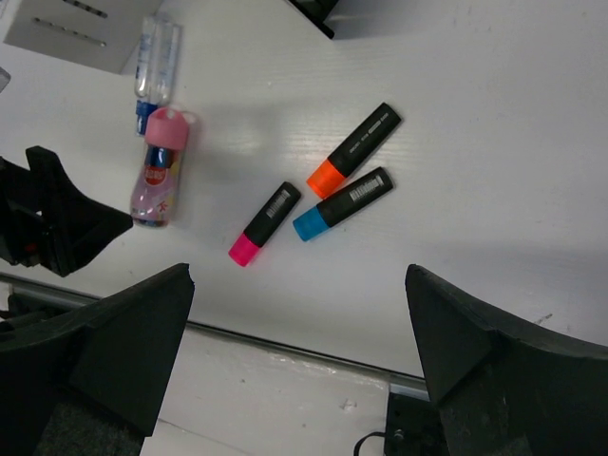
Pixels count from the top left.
[request] will need to grip the orange highlighter, how wide is it
(Unit: mm)
[reply] 26 millimeters.
[request] What is the longest dimension of the orange highlighter? (Unit: mm)
[reply] 102 millimeters.
